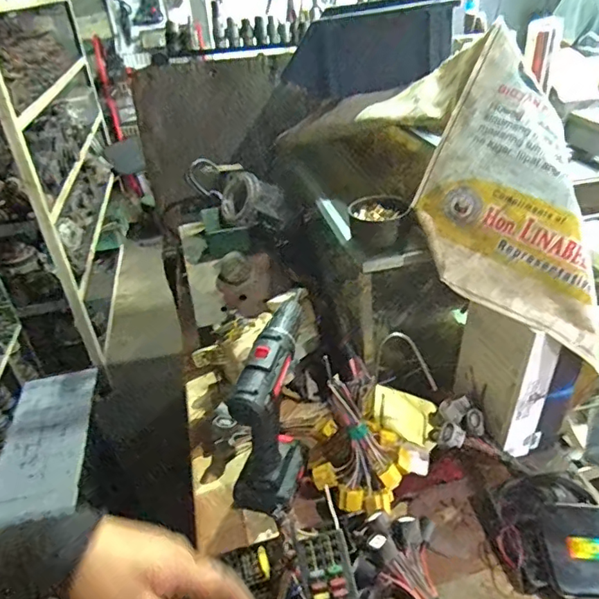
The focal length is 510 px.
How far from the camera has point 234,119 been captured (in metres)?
1.241

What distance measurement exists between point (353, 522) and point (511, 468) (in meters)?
0.219

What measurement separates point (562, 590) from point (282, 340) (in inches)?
15.39

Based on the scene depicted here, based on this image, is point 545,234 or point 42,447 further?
point 42,447

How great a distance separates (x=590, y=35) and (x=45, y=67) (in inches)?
83.05

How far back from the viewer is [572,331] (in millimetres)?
580

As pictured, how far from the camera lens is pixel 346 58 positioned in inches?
36.08

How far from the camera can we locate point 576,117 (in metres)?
1.631

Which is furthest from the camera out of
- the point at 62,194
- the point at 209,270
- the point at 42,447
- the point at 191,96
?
the point at 62,194

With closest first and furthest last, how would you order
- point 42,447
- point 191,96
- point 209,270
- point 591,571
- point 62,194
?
point 591,571 → point 209,270 → point 191,96 → point 42,447 → point 62,194

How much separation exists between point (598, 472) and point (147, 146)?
1.472m

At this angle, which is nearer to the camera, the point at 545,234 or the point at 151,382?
the point at 545,234

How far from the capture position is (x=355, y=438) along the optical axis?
0.609 metres

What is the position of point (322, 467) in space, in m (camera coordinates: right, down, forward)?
(0.029, 0.211, 0.641)

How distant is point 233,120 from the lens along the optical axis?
1.242 metres

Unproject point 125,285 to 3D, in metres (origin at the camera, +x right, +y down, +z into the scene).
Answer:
(-0.964, -0.080, 2.836)

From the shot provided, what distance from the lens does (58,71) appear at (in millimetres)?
2126

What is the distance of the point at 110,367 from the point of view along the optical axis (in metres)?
2.305

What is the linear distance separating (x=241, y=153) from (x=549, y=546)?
3.366 ft

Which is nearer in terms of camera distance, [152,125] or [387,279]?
[387,279]

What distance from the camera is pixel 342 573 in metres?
0.389

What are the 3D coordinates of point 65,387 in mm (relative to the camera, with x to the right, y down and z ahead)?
(-666, 252, 1457)

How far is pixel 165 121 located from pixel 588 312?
0.986 meters
